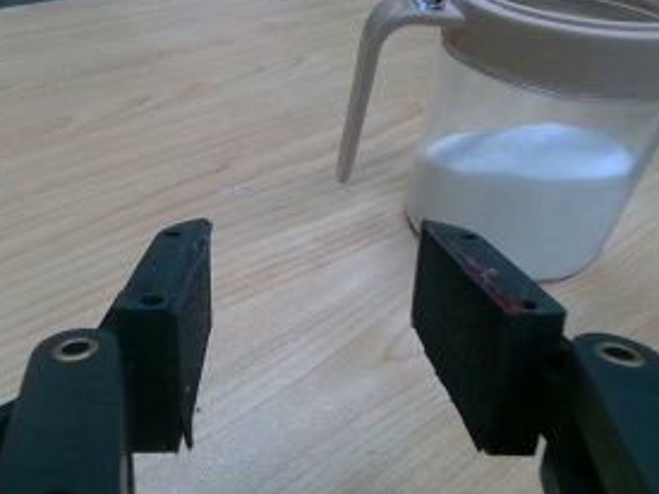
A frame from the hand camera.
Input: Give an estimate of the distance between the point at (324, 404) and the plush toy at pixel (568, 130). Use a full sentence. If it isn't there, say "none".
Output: none
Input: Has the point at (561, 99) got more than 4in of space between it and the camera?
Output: yes
